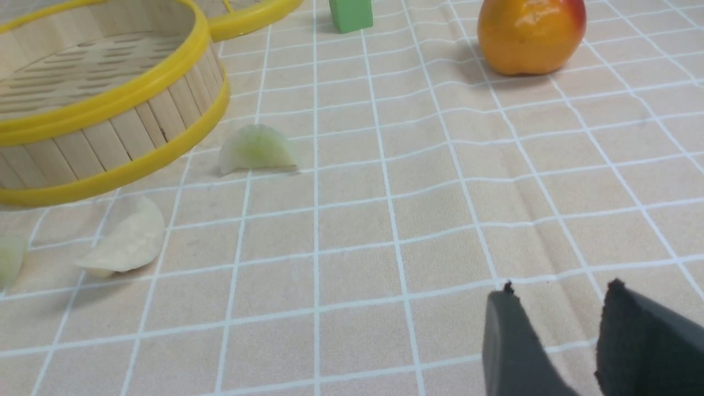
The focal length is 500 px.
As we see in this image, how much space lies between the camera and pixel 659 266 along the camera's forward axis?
0.867ft

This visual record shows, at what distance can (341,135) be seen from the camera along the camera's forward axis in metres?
0.387

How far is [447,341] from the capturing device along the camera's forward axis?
0.816 feet

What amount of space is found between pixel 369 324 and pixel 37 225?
10.03 inches

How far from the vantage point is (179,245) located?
0.323 metres

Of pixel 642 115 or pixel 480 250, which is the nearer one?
pixel 480 250

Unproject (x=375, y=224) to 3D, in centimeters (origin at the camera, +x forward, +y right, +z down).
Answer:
(31.3, 0.8, 1.1)

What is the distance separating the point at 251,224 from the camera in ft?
1.076

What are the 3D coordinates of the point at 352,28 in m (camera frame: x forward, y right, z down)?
(0.516, -0.011, -0.184)

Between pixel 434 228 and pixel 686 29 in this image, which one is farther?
pixel 686 29

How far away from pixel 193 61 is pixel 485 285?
0.274m

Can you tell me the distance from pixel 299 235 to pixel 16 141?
19.9 cm

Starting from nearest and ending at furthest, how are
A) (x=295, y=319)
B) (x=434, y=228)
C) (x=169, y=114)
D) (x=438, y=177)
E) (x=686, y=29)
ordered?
1. (x=295, y=319)
2. (x=434, y=228)
3. (x=438, y=177)
4. (x=169, y=114)
5. (x=686, y=29)

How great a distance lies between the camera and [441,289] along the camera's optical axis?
0.891 ft

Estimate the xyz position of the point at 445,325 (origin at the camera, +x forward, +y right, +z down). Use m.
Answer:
(0.255, 0.043, 0.061)

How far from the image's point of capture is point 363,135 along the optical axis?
38.5 centimetres

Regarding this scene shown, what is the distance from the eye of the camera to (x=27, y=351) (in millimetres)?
278

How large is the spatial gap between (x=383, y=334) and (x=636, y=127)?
0.235m

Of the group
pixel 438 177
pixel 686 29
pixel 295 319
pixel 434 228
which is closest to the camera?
pixel 295 319

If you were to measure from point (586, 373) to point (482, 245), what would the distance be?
3.47 inches

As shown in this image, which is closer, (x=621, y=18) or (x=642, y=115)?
(x=642, y=115)

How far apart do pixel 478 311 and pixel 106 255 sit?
0.213 m

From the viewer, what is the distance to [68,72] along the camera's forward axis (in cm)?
46.9
